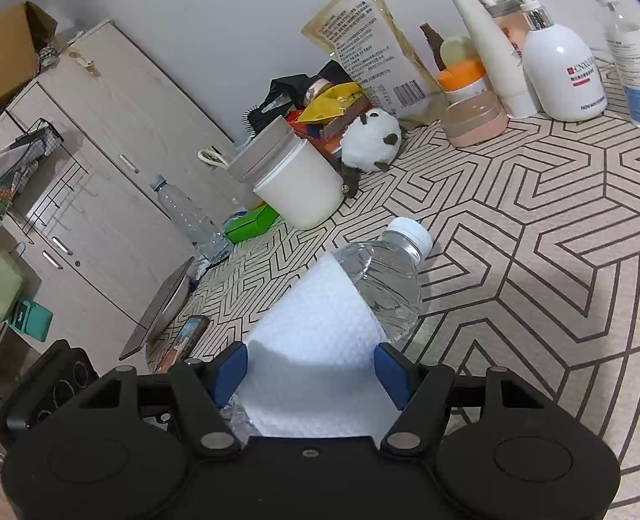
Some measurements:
depth to the spot at x=483, y=188: 22.5 cm.
the spot at x=195, y=144 → the spot at x=442, y=94 length: 96.5 cm.
distant one of the spot at x=540, y=184, the spot at x=195, y=144: The spot at x=195, y=144.
sensor-to-spot at x=203, y=191 distance: 108.2 cm.
the spot at x=442, y=94 depth value: 34.0 cm.
camera-to-spot at x=233, y=14 distance: 58.7 cm.
depth to the spot at x=546, y=170: 18.5 cm.
Euclidean distance the spot at x=546, y=170 to the spot at x=233, y=14: 77.8 cm.
